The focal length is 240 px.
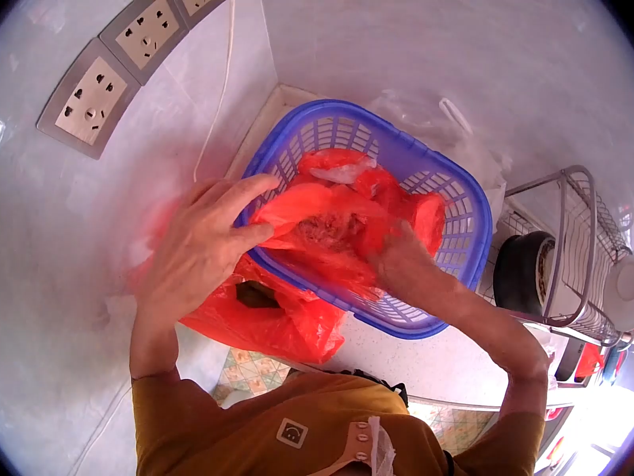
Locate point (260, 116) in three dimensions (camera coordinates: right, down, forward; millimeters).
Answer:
(-121, -262, 471)

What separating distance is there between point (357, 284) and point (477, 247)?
0.692ft

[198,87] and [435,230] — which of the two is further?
[435,230]

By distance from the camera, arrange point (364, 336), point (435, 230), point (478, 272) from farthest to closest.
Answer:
point (364, 336) > point (435, 230) > point (478, 272)

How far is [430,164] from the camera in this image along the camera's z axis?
13.64 inches

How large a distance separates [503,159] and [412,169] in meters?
0.210

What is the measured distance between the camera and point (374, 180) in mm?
444

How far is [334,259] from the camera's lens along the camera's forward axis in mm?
438

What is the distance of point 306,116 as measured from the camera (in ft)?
1.037

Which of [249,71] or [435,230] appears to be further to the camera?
[435,230]

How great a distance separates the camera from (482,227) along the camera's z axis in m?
0.308

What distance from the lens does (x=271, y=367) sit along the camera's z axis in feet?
4.246

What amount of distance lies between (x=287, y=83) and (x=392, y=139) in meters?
0.287

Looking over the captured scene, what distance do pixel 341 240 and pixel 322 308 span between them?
131 millimetres

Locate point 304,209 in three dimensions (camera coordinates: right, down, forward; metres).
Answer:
(-0.014, -0.033, 0.279)

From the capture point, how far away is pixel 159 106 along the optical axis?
20.7 cm

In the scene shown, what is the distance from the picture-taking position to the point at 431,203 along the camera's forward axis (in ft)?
1.093

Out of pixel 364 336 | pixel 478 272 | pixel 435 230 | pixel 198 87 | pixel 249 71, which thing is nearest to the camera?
pixel 198 87

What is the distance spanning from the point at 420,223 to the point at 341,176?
18.2cm

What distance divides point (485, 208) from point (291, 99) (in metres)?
0.455

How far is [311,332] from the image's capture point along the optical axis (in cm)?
38.3

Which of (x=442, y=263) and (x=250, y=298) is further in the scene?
(x=250, y=298)

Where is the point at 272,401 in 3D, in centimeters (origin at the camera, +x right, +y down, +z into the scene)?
(-5.6, 21.1, 25.8)
